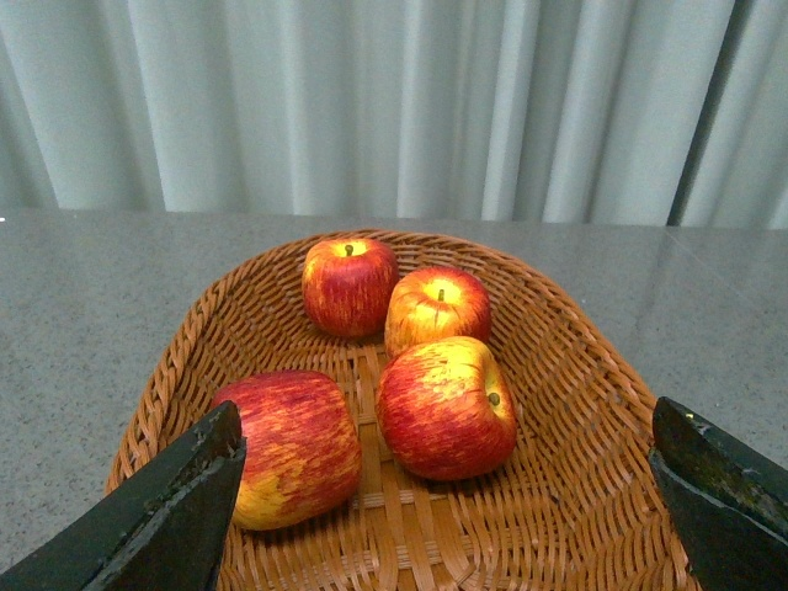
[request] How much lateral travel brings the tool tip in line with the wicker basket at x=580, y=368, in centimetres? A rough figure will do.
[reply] right by 9
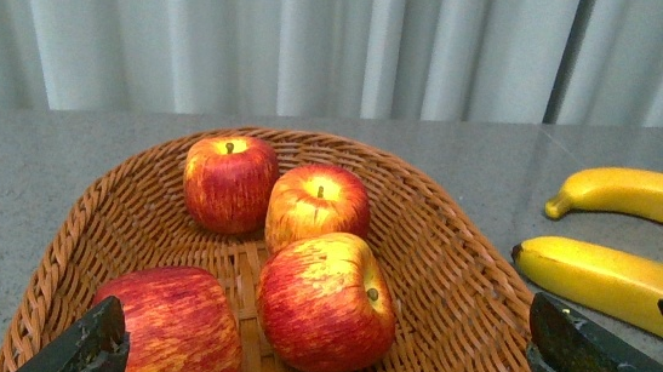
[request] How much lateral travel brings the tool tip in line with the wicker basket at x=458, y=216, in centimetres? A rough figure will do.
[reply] right by 10
